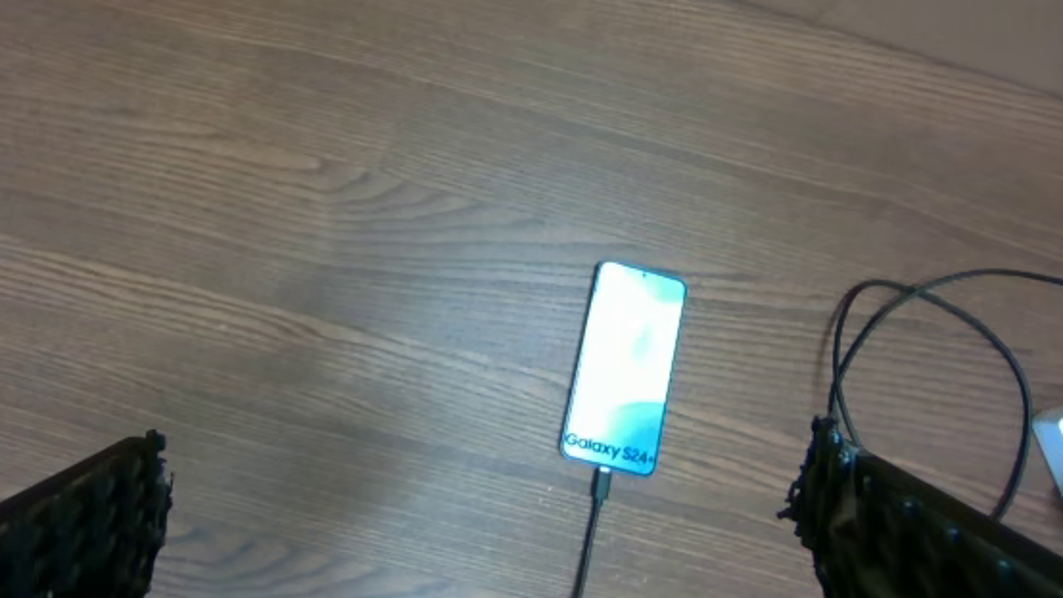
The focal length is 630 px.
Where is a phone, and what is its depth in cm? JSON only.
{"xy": [626, 368], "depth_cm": 48.9}
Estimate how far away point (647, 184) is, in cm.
53.0
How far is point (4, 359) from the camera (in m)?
0.442
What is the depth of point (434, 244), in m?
0.497
